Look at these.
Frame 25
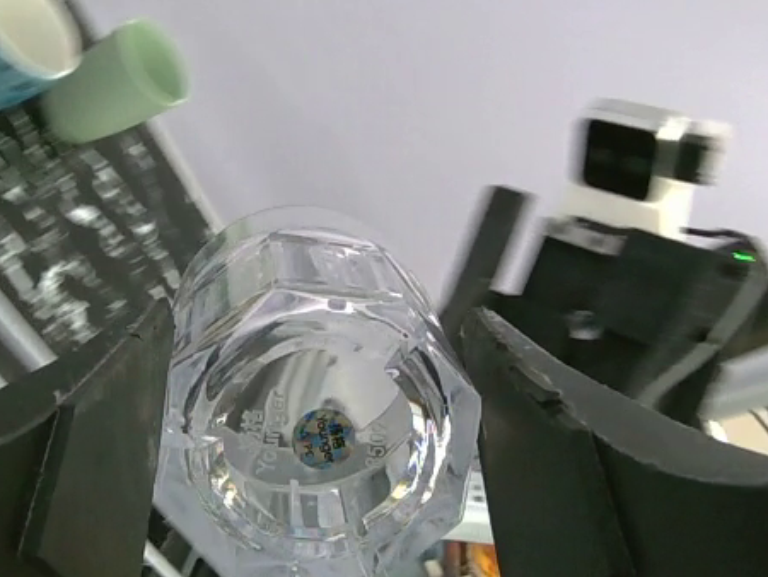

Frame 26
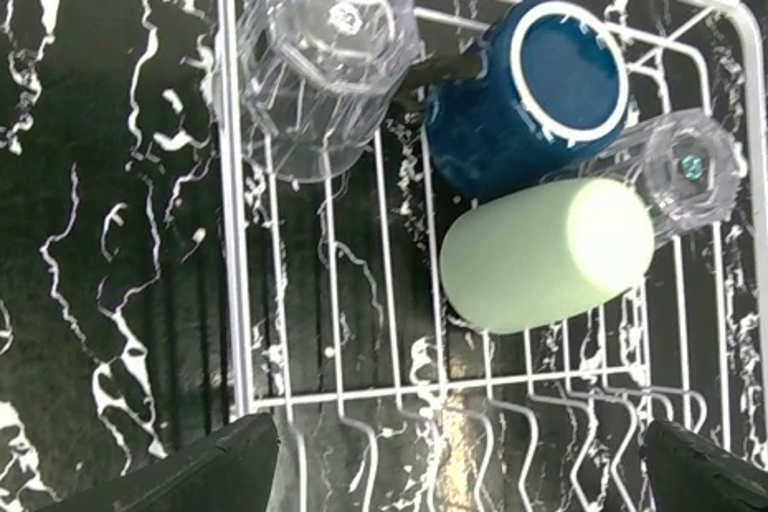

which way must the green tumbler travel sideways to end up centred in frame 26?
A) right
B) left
B
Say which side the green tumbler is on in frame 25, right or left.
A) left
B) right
A
